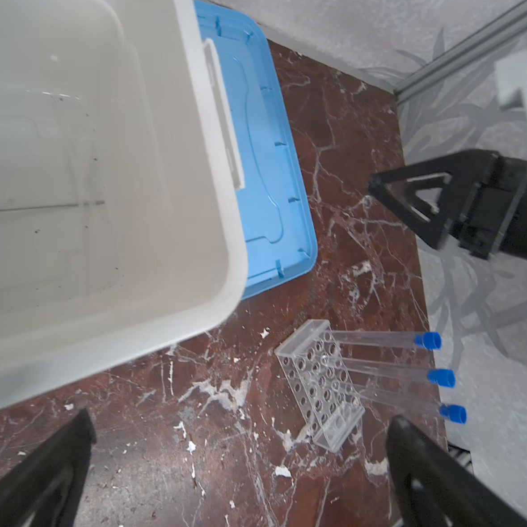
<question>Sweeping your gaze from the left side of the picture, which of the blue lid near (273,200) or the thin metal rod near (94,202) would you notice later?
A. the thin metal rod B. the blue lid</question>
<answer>B</answer>
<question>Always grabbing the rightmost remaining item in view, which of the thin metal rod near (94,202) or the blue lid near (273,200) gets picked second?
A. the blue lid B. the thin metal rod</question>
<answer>B</answer>
